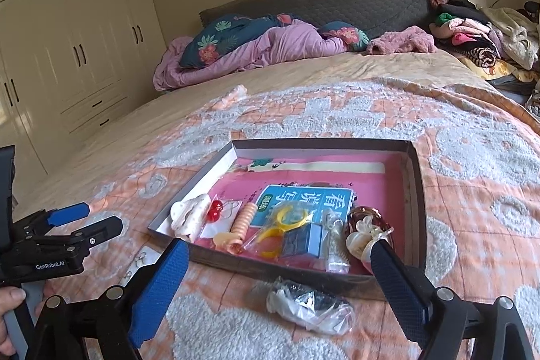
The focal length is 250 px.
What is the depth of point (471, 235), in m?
0.194
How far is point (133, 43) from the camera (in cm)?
203.4
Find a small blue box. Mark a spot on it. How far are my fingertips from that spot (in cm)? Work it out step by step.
Where the fingertips would meet: pixel (281, 244), depth ≈ 12.9 cm
Small blue box: pixel (300, 242), depth ≈ 20.9 cm
Forward = object depth − fingertip depth = 20.9 − 12.9 = 8.0 cm
Right of the fingertips ≈ 1.7 cm
Down from the fingertips ≈ 2.1 cm
Straight-line distance = √(forward² + right² + down²) = √(8.0² + 1.7² + 2.1²) = 8.4 cm
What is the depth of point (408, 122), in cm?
43.6
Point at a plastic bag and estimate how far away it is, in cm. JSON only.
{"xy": [318, 311], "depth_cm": 17.2}
